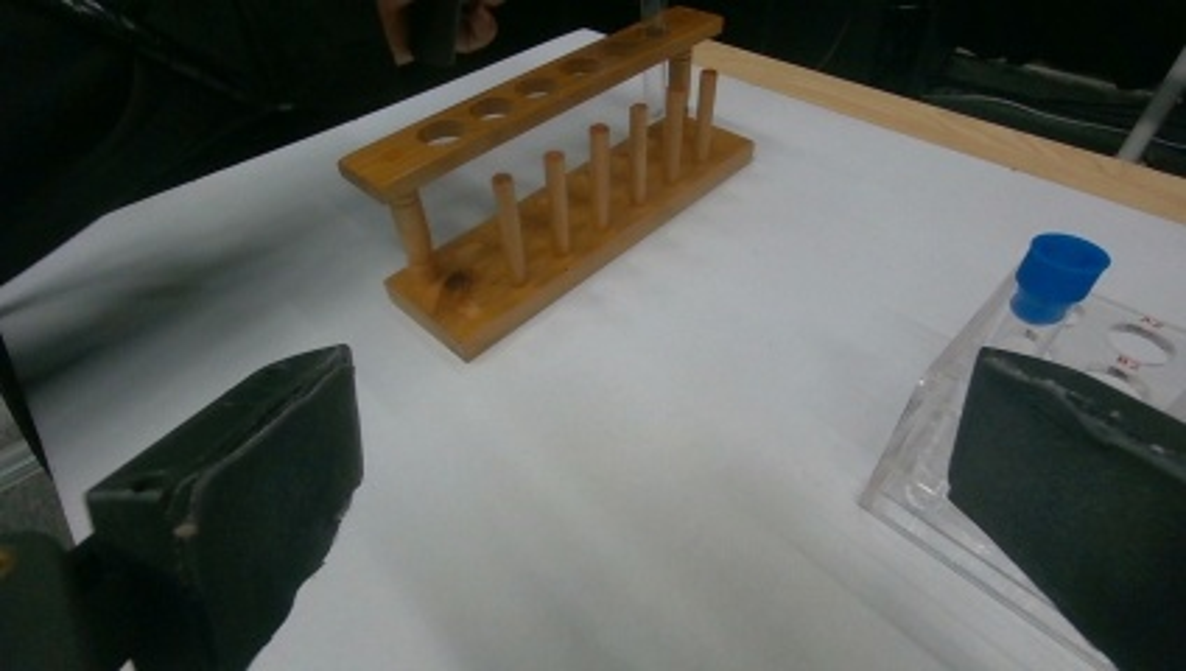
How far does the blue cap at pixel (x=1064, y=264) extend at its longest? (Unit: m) It's 0.022 m long.
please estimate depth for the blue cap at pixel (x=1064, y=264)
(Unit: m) It's roughly 0.143 m from the lens.
